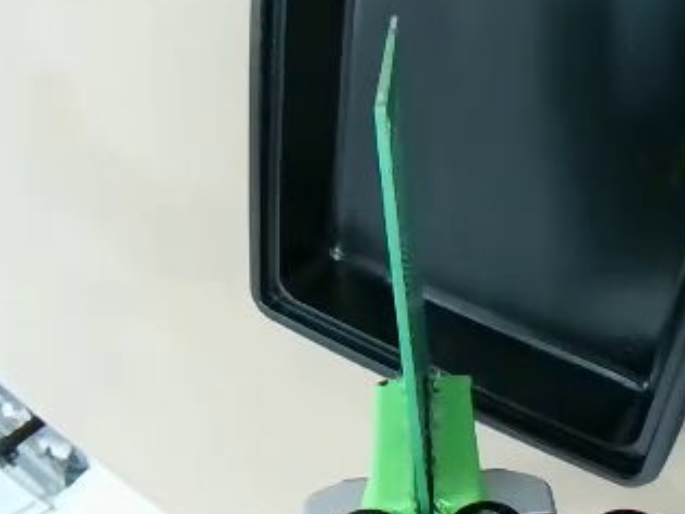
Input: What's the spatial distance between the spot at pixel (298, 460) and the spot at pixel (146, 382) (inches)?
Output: Approx. 4.0 in.
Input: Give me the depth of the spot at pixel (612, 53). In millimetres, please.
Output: Approx. 180 mm.
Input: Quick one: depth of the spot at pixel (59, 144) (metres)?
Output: Approx. 0.350 m.
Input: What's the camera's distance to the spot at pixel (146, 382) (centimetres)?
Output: Approx. 39.9 cm.
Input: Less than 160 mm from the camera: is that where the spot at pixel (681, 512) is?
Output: No.
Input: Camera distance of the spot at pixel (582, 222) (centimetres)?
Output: Approx. 20.6 cm.
